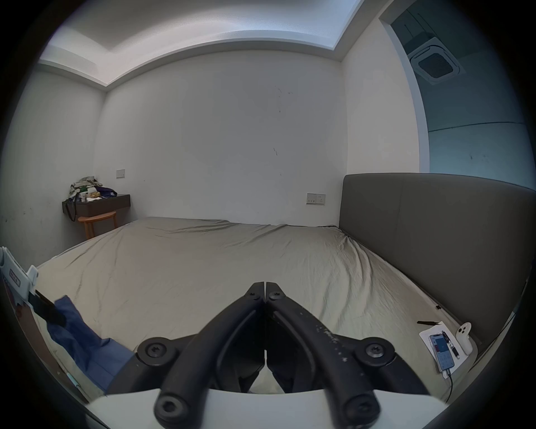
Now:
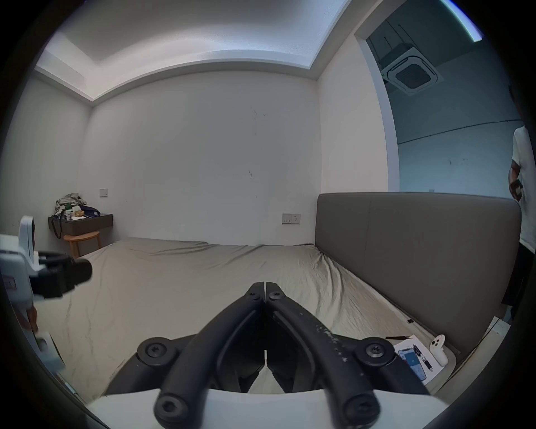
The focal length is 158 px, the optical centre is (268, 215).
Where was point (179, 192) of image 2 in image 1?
[200, 169]
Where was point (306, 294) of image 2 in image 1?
[336, 274]
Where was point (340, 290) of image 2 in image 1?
[370, 272]
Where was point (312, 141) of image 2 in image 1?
[338, 122]
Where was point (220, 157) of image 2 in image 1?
[244, 134]
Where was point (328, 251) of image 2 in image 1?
[353, 234]
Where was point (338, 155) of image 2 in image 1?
[365, 136]
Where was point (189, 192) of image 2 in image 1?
[211, 169]
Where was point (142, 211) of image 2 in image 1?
[160, 189]
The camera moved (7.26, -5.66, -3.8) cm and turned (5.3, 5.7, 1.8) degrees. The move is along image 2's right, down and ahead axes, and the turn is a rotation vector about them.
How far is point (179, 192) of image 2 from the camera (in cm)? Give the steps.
In image 1: (200, 169)
Lens distortion: too large to triangulate
Depth ≈ 133.2 cm
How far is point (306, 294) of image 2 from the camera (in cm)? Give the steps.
In image 1: (336, 274)
Lens distortion: too large to triangulate
Depth ≈ 68.7 cm
